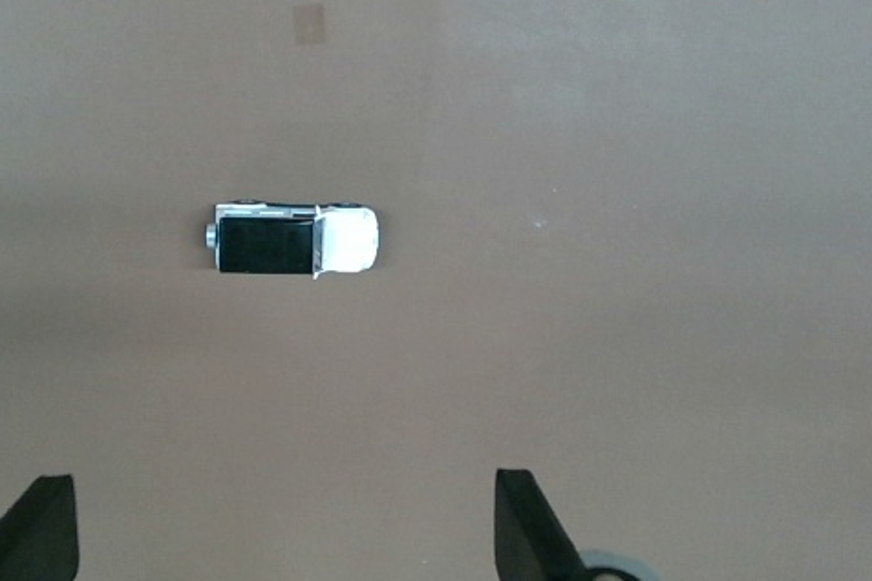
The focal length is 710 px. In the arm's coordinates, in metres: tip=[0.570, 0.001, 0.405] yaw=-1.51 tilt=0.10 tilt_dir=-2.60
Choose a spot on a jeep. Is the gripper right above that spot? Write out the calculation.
Jeep: pixel (295, 240)
Going straight down, the gripper lands at: (297, 211)
Gap right in the image ≈ -0.002 m
Gap up in the image ≈ -0.019 m
Image right, in the arm's axes = (cos(yaw), sin(yaw)) = (cos(-1.51), sin(-1.51)) = (0.061, -0.998)
Image up, in the arm's axes = (-sin(yaw), cos(yaw)) = (0.998, 0.061)
Move = gap right * image right + gap up * image up = -0.002 * (0.061, -0.998) + (-0.019) * (0.998, 0.061) = (-0.019, 0.001) m
Target = tip + move = (0.570, 0.001) + (-0.019, 0.001) = (0.551, 0.002) m
Distance to move = sqrt((-0.019)^2 + 0.001^2) = 0.019 m
Lined up (within 0.02 m)? 0.019 < 0.02, so yes
